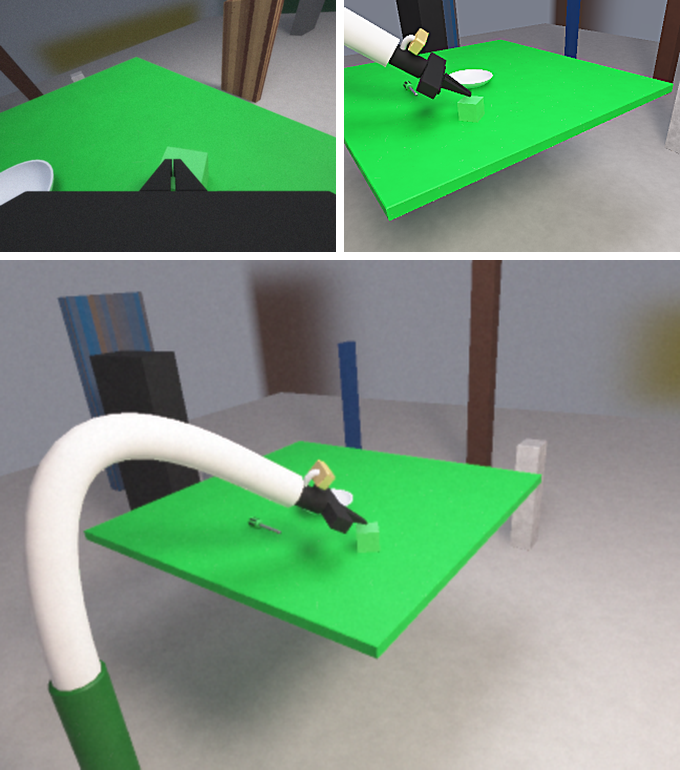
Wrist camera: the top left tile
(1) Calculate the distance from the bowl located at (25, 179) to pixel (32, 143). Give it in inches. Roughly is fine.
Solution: The actual distance between the bowl located at (25, 179) and pixel (32, 143) is close to 5 inches.
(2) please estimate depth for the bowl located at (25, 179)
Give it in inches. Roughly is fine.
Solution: From where the picture was taken, the bowl located at (25, 179) is about 10 inches away.
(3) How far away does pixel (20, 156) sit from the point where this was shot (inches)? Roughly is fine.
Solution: The distance between the lens and pixel (20, 156) is 13 inches.
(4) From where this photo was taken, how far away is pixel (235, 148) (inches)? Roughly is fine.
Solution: The picture puts pixel (235, 148) at a depth of 9 inches.
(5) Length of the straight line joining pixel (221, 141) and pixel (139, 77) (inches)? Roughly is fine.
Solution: Pixel (139, 77) lies at a distance from pixel (221, 141) of about 15 inches.
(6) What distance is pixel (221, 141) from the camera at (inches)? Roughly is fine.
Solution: The estimated depth of pixel (221, 141) from the camera is 10 inches.
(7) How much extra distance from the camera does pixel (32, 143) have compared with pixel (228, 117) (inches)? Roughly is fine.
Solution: The distance from the camera to pixel (32, 143) minus the distance to pixel (228, 117) comes out to 3 inches.
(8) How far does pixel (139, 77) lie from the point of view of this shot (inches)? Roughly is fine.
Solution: In this image, the depth of pixel (139, 77) is roughly 21 inches.
